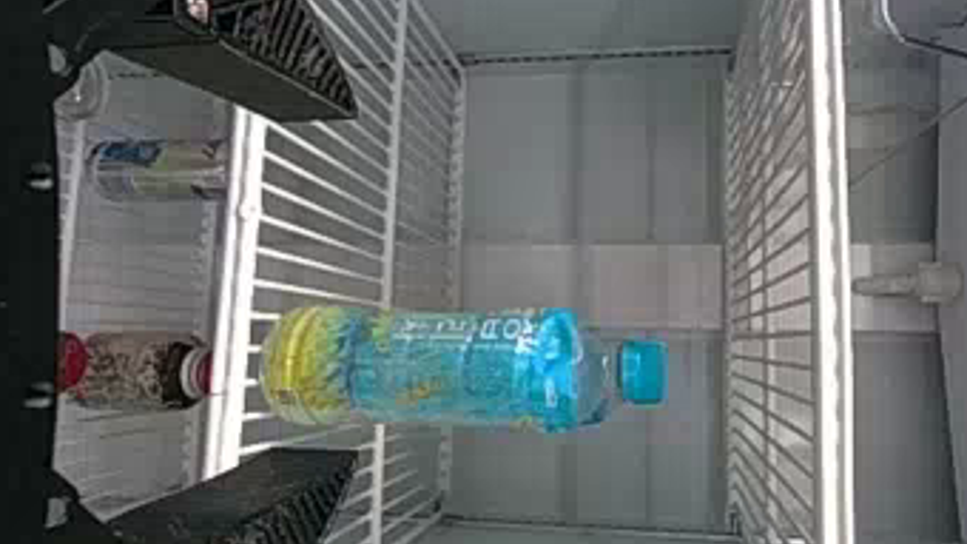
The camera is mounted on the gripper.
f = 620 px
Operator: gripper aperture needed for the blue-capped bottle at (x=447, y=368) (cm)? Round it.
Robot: 5
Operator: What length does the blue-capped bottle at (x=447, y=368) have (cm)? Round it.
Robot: 21
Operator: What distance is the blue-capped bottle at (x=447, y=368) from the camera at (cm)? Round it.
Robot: 30
